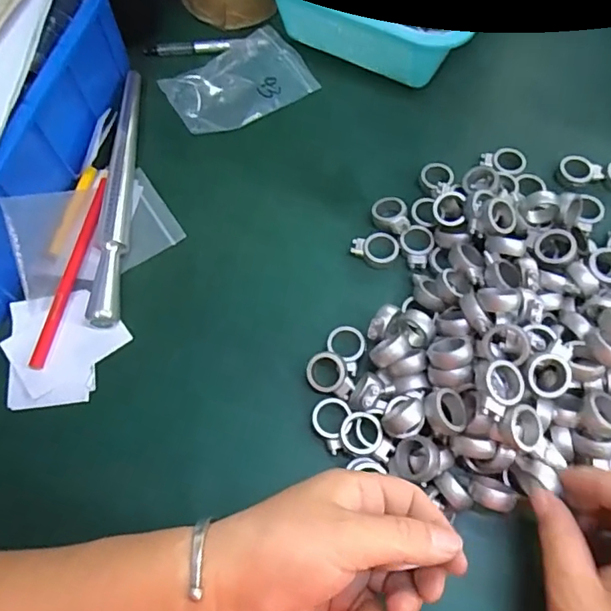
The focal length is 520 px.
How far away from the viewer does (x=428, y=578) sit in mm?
246

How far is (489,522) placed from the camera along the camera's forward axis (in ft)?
1.02

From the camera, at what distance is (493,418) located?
0.956 feet

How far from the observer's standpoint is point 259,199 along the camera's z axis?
16.04 inches

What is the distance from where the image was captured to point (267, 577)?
218mm

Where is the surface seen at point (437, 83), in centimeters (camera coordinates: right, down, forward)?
(11.6, -19.4, 45.7)

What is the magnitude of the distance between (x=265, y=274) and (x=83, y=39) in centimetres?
21.8

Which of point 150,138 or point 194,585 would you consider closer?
point 194,585

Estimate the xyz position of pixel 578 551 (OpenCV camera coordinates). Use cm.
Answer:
(13.3, 12.0, 25.3)

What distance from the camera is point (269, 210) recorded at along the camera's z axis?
0.40 meters

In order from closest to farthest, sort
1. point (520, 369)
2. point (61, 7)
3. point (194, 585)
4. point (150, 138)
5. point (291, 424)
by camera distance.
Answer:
point (194, 585) → point (520, 369) → point (291, 424) → point (61, 7) → point (150, 138)

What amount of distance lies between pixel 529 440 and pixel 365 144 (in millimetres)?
264

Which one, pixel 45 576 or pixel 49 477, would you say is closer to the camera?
pixel 45 576

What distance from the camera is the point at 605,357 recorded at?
30.1 centimetres

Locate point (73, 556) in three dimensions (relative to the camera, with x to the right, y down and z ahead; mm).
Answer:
(-106, 115, 239)

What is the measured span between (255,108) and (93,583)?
1.186 feet

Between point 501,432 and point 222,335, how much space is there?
7.46 inches

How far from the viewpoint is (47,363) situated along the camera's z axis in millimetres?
355

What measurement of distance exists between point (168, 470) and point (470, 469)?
0.19 meters

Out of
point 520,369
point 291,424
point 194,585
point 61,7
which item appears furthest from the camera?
point 61,7

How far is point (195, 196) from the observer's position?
41.1 centimetres

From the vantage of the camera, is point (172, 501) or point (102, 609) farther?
point (172, 501)

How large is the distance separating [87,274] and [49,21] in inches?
7.00
